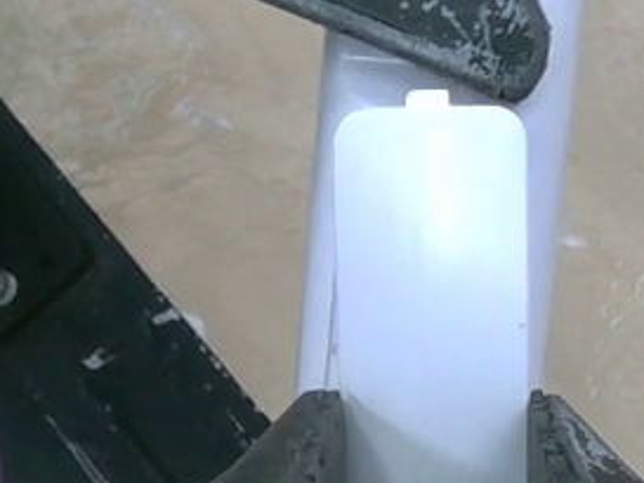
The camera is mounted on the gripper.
**Question:** Tell me: the surface at (369, 175) or the surface at (576, 208), which is nearer the camera? Tell me briefly.
**Answer:** The surface at (369, 175), by the look of it.

**Question:** Tell me: the surface at (359, 375) or the surface at (107, 234), which is nearer the camera? Tell me briefly.
**Answer:** The surface at (359, 375), by the look of it.

**Question:** How far away does the surface at (260, 305) sit from the point where this was shot? Roughly is fine. Tell me briefly.
**Answer:** It's roughly 384 mm from the lens.

**Question:** How far away does the surface at (576, 236) sit from the point where this was shot? Roughly is fine. Tell me briefly.
**Answer:** Around 357 mm.

**Question:** Camera distance of the surface at (576, 250)? Roughly is fine. Tell me briefly.
**Answer:** I'd estimate 355 mm.

**Question:** What distance separates the surface at (576, 208) from the surface at (359, 375)? Roughly is fine. Tell me briefly.
**Answer:** I get 234 mm.

